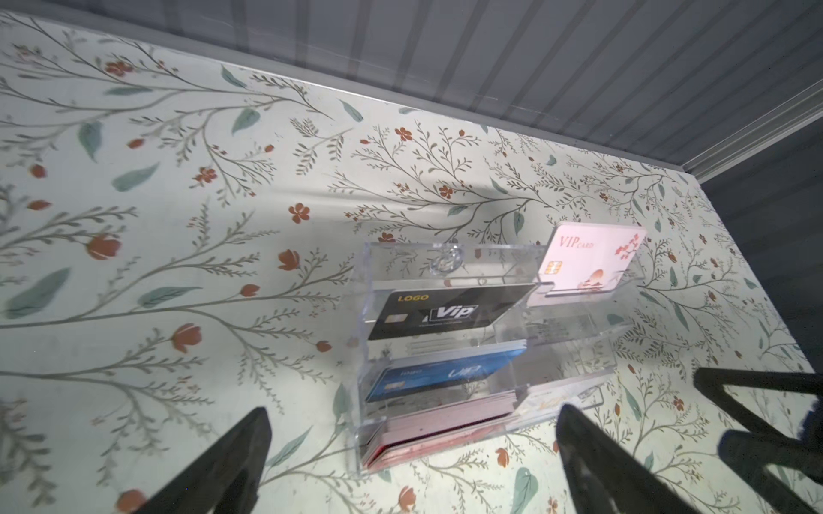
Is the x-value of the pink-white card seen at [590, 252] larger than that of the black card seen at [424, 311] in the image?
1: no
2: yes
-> 2
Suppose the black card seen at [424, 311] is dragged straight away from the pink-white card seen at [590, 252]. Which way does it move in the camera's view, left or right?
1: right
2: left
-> 2
